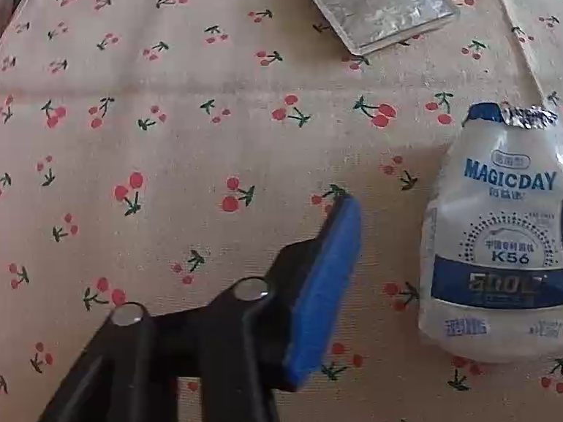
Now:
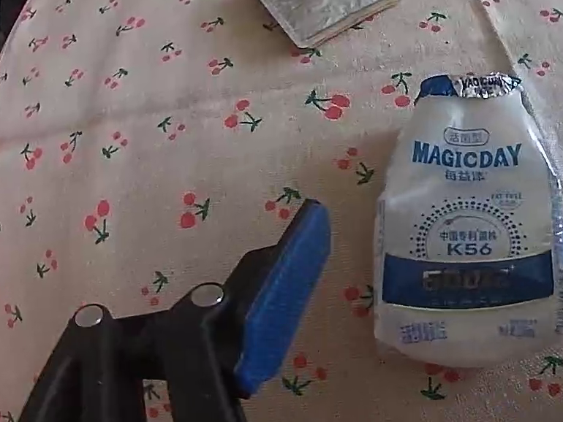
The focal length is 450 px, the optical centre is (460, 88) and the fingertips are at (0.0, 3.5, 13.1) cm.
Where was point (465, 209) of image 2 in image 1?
[508, 223]
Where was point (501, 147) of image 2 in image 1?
[540, 173]
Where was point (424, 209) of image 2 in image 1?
[473, 219]
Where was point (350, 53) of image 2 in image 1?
[397, 67]
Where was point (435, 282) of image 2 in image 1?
[480, 283]
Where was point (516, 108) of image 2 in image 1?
[553, 141]
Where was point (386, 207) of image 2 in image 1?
[438, 214]
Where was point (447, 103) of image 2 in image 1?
[495, 128]
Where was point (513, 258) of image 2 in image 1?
[546, 268]
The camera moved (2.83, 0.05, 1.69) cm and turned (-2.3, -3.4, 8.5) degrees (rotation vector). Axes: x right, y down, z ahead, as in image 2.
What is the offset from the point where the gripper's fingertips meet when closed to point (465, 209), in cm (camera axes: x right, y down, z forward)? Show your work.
Same point in image 1: (508, 223)
Lens distortion: small
Without the rotation = (508, 223) rotated by (2.3, 3.4, -8.5) degrees = (553, 194)
Parallax in x = 553 − 465 = 88 px
Pixels from centre = 553 − 460 = 93 px
Depth = (focal length × move right − pixels from centre × move ahead) / parallax = (450 × 2.83 − 93 × 1.69) / 88 = (1273.5 − 157.17) / 88 = 1116.33 / 88 = 12.7 cm
Right of the camera = (x − centre x) × depth / focal length = (465 − 460) × 12.7 / 450 = 0.1 cm
Down from the camera = (y − centre y) × depth / focal length = (209 − 88) × 12.7 / 450 = 3.4 cm
Offset = (right, down, depth) − fingertips = (0.1, 3.4, 12.7) − (0.0, 3.5, 13.1) = (0.1, -0.1, -0.4) cm
Would closing now pinch that exact spot? yes
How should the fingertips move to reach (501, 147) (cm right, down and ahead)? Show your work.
Same point in image 1: (540, 173)
Lens distortion: small
Without the rotation = (540, 173) rotated by (2.3, 3.4, -8.5) degrees = (578, 141)
Parallax in x = 578 − 501 = 77 px
Pixels from centre = 578 − 460 = 118 px
Depth = (focal length × move right − pixels from centre × move ahead) / parallax = (450 × 2.83 − 118 × 1.69) / 77 = (1273.5 − 199.42) / 77 = 1074.08 / 77 = 13.9 cm
Right of the camera = (x − centre x) × depth / focal length = (501 − 460) × 13.9 / 450 = 1.3 cm
Down from the camera = (y − centre y) × depth / focal length = (147 − 88) × 13.9 / 450 = 1.8 cm
Offset = (right, down, depth) − fingertips = (1.3, 1.8, 13.9) − (0.0, 3.5, 13.1) = (1.3, -1.7, 0.8) cm
Would closing now pinch that exact spot? maybe
